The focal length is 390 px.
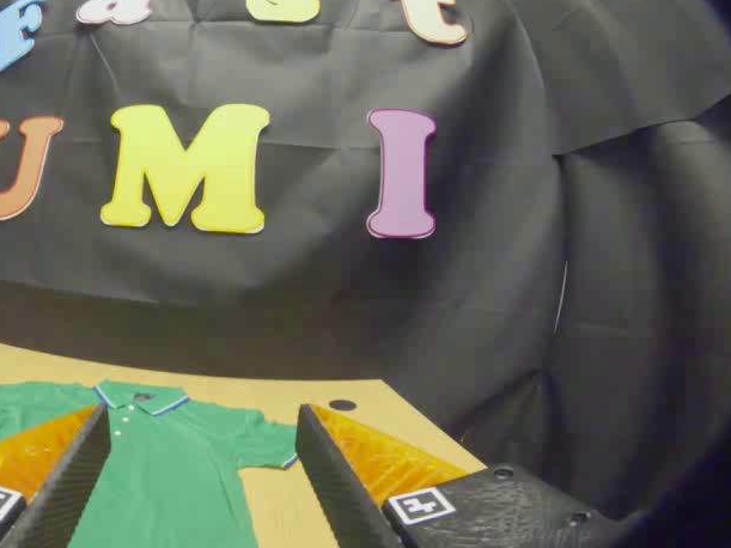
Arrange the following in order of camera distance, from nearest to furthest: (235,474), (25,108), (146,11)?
1. (235,474)
2. (25,108)
3. (146,11)

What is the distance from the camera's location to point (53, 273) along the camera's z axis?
60.1 centimetres

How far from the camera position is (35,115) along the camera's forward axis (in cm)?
58.2

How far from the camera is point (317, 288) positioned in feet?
2.577

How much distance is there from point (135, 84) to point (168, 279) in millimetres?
539

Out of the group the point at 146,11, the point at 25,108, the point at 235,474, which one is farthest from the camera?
the point at 146,11

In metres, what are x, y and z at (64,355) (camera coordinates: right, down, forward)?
(-0.638, 0.231, 0.633)

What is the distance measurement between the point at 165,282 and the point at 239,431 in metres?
0.372

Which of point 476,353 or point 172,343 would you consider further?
point 476,353

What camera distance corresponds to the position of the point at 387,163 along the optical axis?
789mm

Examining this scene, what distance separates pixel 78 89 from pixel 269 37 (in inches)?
20.23

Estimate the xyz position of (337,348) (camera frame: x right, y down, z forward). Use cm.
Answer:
(-5.3, 18.5, 83.5)

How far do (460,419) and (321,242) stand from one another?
58.2 centimetres

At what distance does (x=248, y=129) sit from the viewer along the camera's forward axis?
0.740 meters

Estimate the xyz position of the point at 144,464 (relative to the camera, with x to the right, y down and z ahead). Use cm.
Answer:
(-25.5, 29.8, 38.3)

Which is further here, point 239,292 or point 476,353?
point 476,353

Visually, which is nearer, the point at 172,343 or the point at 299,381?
the point at 172,343

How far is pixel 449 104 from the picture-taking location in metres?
0.848

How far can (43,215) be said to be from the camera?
594 mm

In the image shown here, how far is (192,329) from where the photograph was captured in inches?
28.32

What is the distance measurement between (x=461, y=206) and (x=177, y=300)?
2.166 feet

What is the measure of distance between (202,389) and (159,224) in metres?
0.396

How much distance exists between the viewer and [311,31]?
80.5 centimetres
